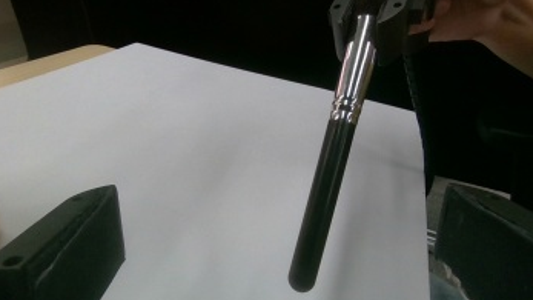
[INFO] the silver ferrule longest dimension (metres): 0.045
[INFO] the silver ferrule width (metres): 0.011
